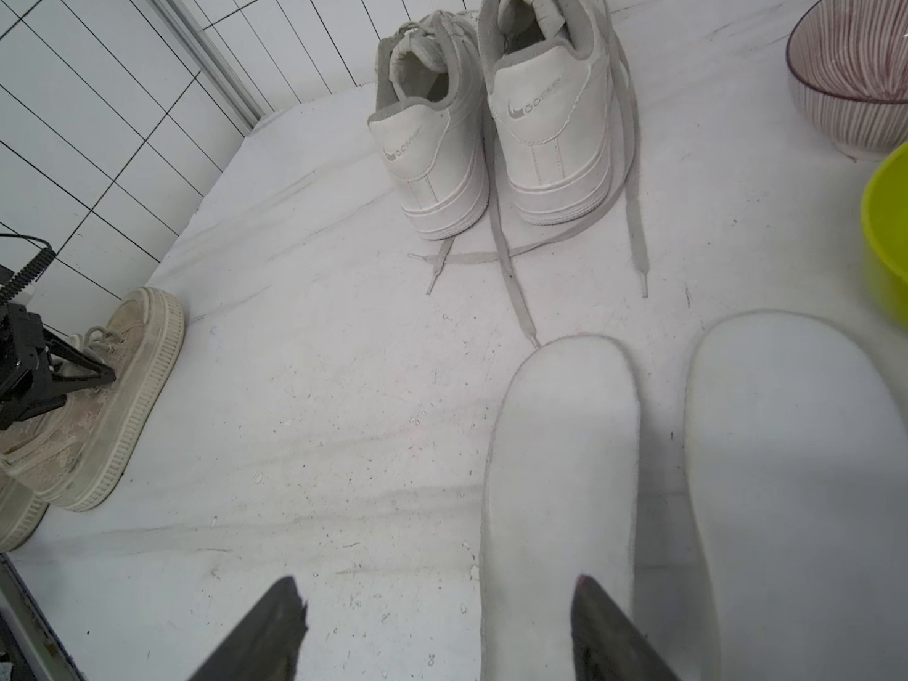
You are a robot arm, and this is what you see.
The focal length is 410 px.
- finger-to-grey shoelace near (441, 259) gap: 308 millimetres.
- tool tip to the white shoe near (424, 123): 296 millimetres.
